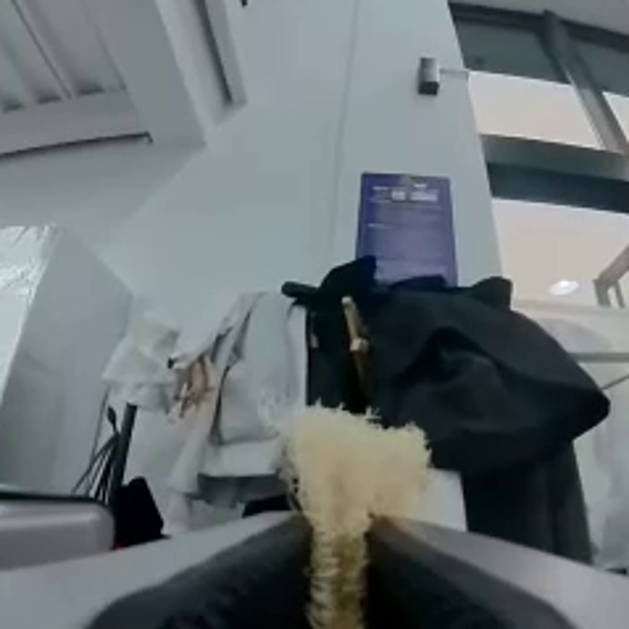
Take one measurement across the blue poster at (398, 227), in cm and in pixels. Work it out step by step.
Real size ≈ 29.9 cm
Endpoints: (360, 225), (454, 231)
Size in the image = √((454 - 360)² + (231 - 225)²) = 94 px
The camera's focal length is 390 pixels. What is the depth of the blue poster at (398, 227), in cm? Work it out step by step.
Distance = focal length × real size / size in the image = 390 × 29.9 / 94 = 124.1 cm
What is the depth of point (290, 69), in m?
1.66
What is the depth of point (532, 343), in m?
0.63
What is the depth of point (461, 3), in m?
2.71
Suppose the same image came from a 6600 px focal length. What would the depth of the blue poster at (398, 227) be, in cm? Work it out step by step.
Distance = focal length × real size / size in the image = 6600 × 29.9 / 94 = 2099.4 cm
